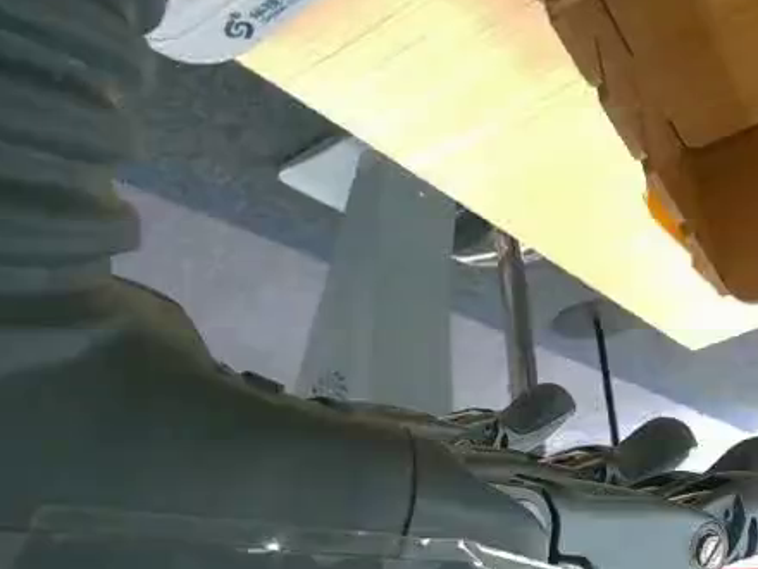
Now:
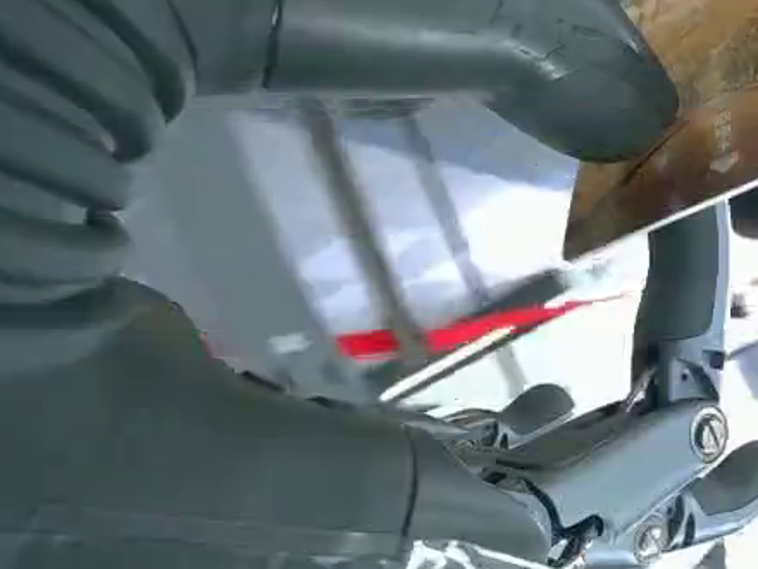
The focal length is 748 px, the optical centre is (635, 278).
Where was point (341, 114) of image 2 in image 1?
[545, 327]
